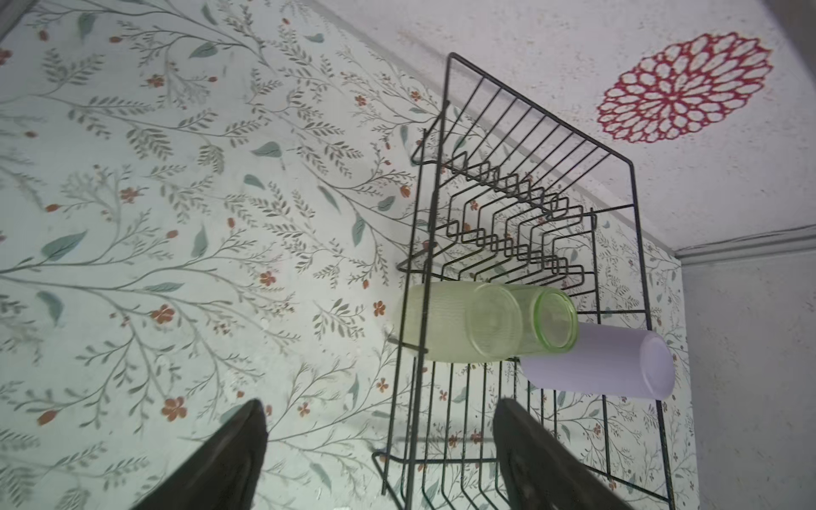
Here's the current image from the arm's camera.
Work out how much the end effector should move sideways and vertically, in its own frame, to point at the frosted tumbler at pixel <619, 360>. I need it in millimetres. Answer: Right: 238 mm / down: 129 mm.
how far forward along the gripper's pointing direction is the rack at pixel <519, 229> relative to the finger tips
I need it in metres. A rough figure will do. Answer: 0.37 m.
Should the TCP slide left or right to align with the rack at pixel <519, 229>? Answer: Right.
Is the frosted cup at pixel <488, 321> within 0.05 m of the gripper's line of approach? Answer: No.
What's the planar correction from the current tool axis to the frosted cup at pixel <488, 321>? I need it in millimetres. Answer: Right: 85 mm / down: 58 mm.
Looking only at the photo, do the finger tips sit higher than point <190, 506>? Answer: Yes.
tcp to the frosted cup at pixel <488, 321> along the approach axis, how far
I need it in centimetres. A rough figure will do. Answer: 12 cm.
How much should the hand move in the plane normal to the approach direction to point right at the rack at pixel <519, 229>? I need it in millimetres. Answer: Right: 228 mm / down: 88 mm.
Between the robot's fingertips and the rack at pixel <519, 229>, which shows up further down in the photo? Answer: The robot's fingertips.
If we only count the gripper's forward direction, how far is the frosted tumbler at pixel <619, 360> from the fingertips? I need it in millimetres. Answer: 145 mm.
